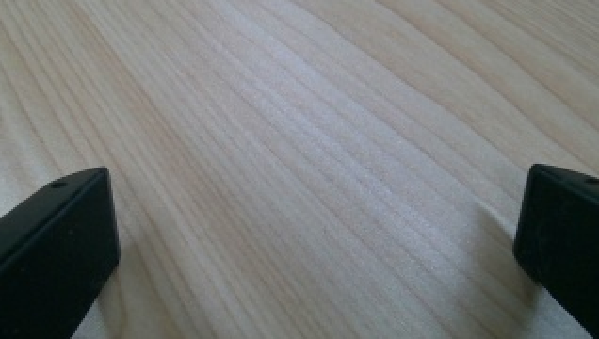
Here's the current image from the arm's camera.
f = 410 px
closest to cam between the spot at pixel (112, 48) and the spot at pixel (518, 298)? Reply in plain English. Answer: The spot at pixel (518, 298) is closer.
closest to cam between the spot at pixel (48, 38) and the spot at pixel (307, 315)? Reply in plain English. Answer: The spot at pixel (307, 315) is closer.
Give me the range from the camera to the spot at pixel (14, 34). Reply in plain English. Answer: About 0.120 meters from the camera.
